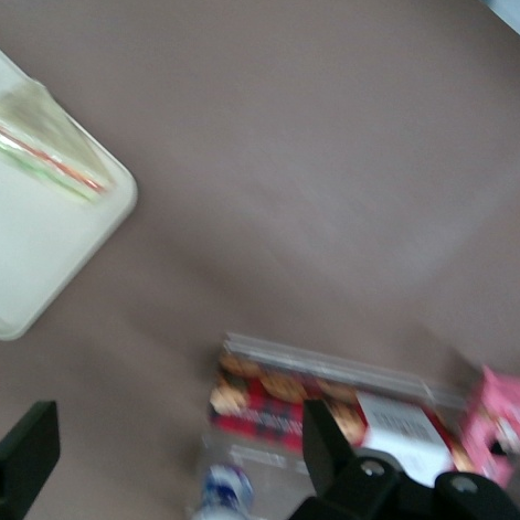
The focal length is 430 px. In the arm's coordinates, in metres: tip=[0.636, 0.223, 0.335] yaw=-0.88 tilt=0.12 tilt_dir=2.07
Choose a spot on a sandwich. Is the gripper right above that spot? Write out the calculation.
Sandwich: pixel (35, 156)
Going straight down, the gripper lands at: (238, 273)
Offset right in the image ≈ -0.197 m
Offset up in the image ≈ 0.132 m
Image right, in the arm's axes = (cos(yaw), sin(yaw)) = (cos(-0.88), sin(-0.88)) = (0.637, -0.771)
Image up, in the arm's axes = (-sin(yaw), cos(yaw)) = (0.771, 0.637)
Move = offset right × image right + offset up × image up = -0.197 × (0.637, -0.771) + 0.132 × (0.771, 0.637) = (-0.024, 0.236) m
Goal = tip + move = (0.636, 0.223) + (-0.024, 0.236) = (0.612, 0.459) m
Length of the move = √((-0.024)² + 0.236²) = 0.237 m
Lined up (within 0.02 m)? 0.237 ≥ 0.02, so no
